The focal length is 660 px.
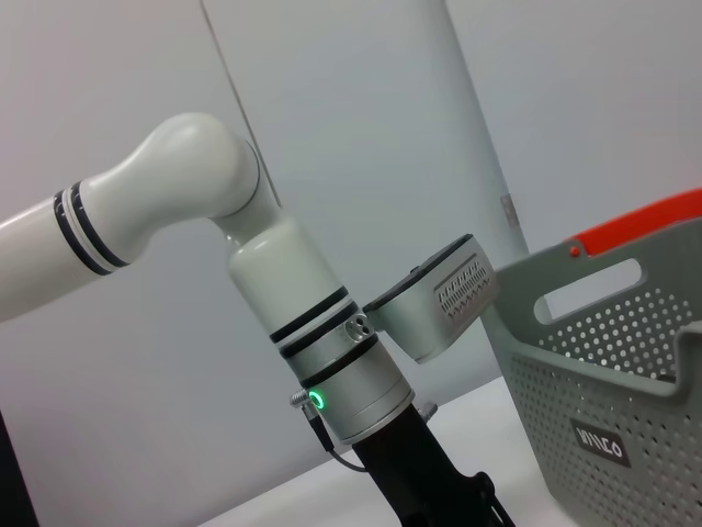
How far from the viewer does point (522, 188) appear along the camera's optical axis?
2.915ft

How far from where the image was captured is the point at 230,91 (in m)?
0.818

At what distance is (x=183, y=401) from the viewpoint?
32.33 inches

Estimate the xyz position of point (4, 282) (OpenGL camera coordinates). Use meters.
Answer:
(-0.230, -0.011, -0.436)

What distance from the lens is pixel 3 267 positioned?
434mm

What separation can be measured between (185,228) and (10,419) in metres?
0.296

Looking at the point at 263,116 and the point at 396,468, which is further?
the point at 263,116

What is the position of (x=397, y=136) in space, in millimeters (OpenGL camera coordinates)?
(52, 169, -873)

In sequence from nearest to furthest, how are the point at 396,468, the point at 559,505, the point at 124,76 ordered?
the point at 396,468 < the point at 559,505 < the point at 124,76

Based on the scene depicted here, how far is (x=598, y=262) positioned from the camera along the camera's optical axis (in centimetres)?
61.7

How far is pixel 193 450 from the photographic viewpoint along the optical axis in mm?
827

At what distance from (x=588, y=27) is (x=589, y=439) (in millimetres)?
548

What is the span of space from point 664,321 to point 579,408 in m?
0.251

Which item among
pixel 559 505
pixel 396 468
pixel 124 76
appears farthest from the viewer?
pixel 124 76

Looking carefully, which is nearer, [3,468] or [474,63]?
[3,468]

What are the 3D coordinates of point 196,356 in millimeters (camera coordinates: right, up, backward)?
(-199, -112, -823)

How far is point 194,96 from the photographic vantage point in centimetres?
80.8

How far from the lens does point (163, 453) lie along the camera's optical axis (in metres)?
0.818

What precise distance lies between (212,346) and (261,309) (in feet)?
1.342

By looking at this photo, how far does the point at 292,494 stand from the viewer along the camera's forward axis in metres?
0.765

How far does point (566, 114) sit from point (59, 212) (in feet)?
2.037

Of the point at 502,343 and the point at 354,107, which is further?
the point at 354,107

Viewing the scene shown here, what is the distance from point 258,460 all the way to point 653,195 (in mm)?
595
